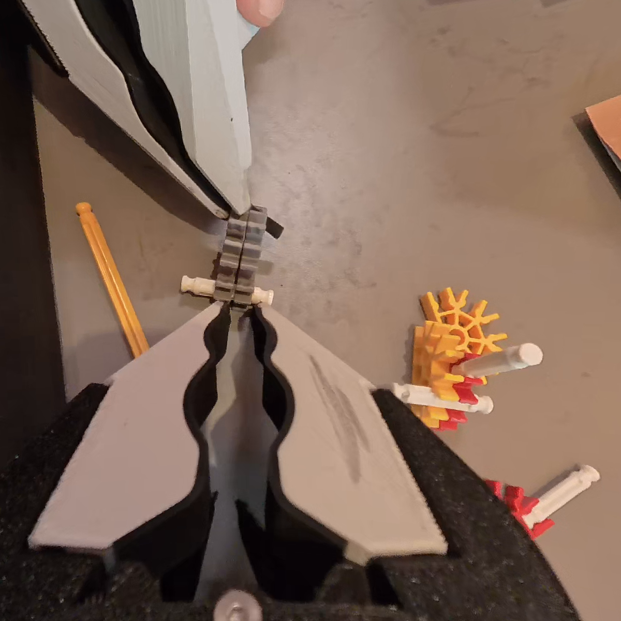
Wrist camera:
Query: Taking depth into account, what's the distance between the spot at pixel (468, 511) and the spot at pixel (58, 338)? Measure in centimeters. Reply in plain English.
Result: As the crow flies, the spot at pixel (468, 511) to the spot at pixel (58, 338) is 13.0 cm.
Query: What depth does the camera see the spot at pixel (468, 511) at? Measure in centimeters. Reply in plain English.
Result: As far as I can tell, the spot at pixel (468, 511) is 7.1 cm from the camera.
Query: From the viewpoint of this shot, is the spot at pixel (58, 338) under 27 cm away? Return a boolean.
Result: true
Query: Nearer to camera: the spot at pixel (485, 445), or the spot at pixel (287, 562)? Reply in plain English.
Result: Between the spot at pixel (287, 562) and the spot at pixel (485, 445), the nearer to the camera turns out to be the spot at pixel (287, 562).
